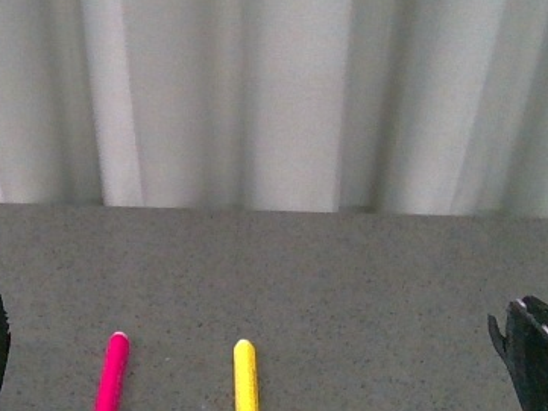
<question>Depth reading at point x=64, y=278?</question>
<answer>536 mm</answer>
<question>Depth reading at point x=166, y=316?</question>
<answer>504 mm</answer>
<question>Depth reading at point x=134, y=219?</question>
<answer>626 mm</answer>
<question>Depth reading at point x=547, y=261?</question>
<answer>611 mm</answer>
<question>Depth reading at point x=475, y=305?</question>
<answer>548 mm</answer>
<question>Depth reading at point x=82, y=29?</question>
<answer>549 mm</answer>
